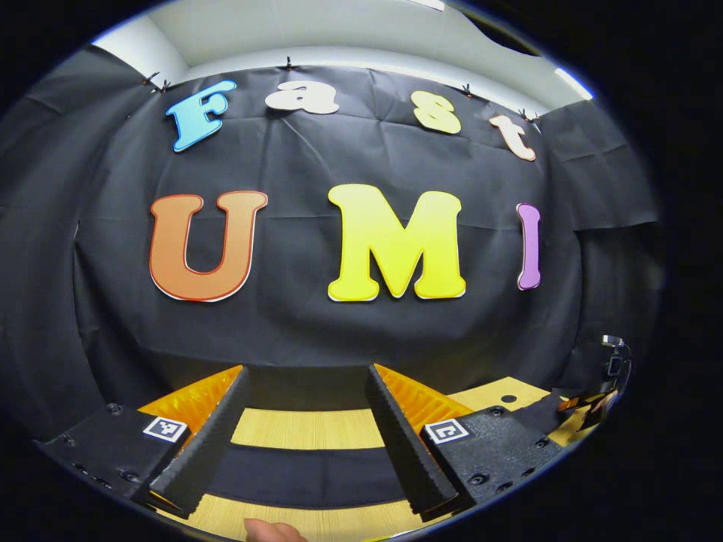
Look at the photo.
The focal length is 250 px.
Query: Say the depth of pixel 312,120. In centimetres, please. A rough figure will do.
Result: 57
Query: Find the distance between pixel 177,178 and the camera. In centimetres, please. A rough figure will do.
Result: 47
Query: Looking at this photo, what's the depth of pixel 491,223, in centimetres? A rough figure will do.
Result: 62
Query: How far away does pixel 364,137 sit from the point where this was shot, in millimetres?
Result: 592
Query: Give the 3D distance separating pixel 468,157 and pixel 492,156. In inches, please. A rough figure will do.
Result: 4
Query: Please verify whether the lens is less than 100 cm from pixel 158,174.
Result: Yep
